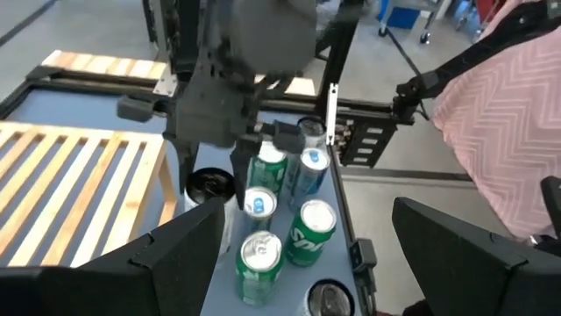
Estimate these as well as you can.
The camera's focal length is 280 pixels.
1. What distance is the black-topped can at 328,301 from the robot's fingertips? Report lengths in m.
0.253 meters.
2. In the approach direction, what's the distance between the fingertips and the pull-tab lid at 211,184? Report lengths in m.
That'd be 0.195 meters.
3. Quick one: lateral offset from the jaws to the pull-tab lid at 211,184? Report lengths in m.
0.092 meters left to line up with the pull-tab lid at 211,184.
